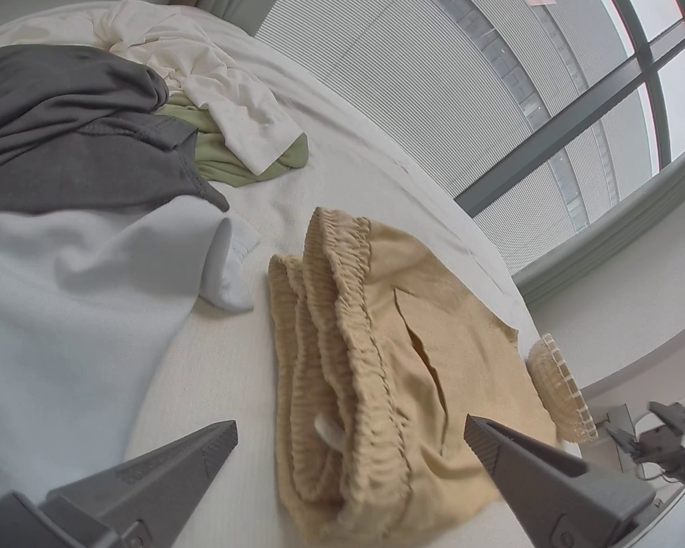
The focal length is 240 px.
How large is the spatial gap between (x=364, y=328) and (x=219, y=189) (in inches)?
5.78

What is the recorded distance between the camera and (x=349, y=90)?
0.973 metres

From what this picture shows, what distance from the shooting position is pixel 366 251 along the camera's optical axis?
13.9cm

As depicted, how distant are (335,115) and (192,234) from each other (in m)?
0.555

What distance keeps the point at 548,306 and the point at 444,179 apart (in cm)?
134.4

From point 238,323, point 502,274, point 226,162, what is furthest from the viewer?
point 502,274

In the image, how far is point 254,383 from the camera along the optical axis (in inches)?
4.26

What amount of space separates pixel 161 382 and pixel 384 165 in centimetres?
51.6

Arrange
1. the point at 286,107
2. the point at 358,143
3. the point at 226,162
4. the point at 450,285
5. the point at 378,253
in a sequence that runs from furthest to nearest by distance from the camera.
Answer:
the point at 358,143
the point at 286,107
the point at 450,285
the point at 226,162
the point at 378,253

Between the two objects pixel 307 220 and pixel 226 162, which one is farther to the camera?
pixel 307 220

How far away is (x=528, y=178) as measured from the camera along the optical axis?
1142 millimetres

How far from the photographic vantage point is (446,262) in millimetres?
397

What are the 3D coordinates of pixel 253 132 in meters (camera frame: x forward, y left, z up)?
(0.200, 0.080, 0.129)

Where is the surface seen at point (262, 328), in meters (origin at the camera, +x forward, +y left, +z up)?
(0.130, 0.044, -0.030)

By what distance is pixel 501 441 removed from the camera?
0.065 meters

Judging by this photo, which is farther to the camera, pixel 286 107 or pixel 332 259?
pixel 286 107

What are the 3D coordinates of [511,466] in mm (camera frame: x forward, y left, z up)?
(56, -57, -63)

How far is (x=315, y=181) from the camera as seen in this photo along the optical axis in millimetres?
262

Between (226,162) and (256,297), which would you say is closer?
(256,297)

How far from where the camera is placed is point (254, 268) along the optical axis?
0.149m

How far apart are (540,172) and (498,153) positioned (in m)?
0.274

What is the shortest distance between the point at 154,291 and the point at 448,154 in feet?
4.675

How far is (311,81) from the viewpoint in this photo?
68.0 centimetres
